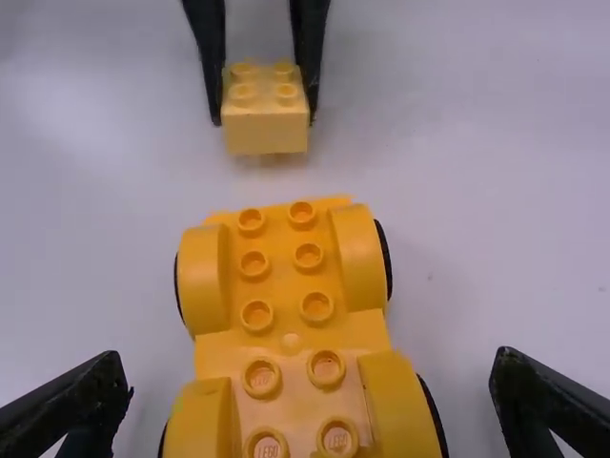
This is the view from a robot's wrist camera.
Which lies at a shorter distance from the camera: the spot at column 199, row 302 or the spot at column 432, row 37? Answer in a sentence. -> Of the spot at column 199, row 302 and the spot at column 432, row 37, the camera is closer to the spot at column 199, row 302.
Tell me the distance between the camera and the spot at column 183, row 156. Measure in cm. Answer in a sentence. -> The distance from the camera to the spot at column 183, row 156 is 17 centimeters.
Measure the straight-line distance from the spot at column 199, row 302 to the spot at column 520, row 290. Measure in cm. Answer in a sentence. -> The segment joining the spot at column 199, row 302 and the spot at column 520, row 290 has a length of 10 centimeters.
